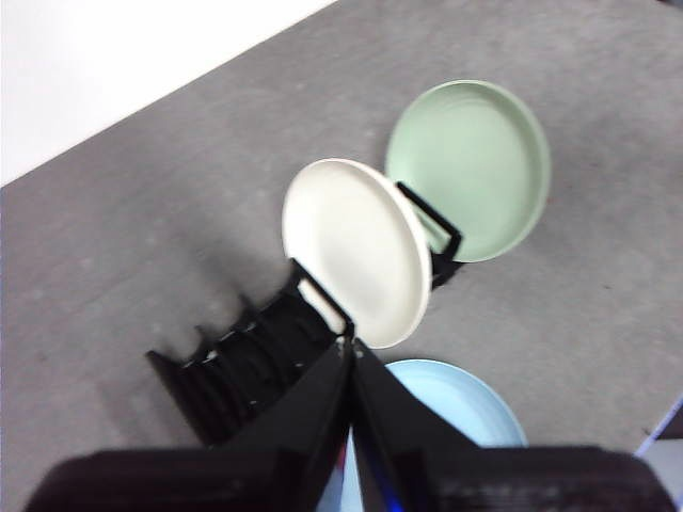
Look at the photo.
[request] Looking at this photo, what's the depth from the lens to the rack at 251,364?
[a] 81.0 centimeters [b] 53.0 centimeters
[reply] [b] 53.0 centimeters
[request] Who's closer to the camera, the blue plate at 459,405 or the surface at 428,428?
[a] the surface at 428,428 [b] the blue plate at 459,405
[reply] [a] the surface at 428,428
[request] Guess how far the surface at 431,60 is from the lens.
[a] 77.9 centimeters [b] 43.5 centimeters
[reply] [a] 77.9 centimeters
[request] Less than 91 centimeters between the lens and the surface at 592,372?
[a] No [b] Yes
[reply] [b] Yes
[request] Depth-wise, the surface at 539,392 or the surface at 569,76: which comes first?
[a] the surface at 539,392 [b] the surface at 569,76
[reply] [a] the surface at 539,392
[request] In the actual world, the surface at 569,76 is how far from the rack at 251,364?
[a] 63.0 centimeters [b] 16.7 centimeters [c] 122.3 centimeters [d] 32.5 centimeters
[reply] [a] 63.0 centimeters
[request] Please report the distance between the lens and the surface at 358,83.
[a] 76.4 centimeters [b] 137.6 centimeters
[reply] [a] 76.4 centimeters
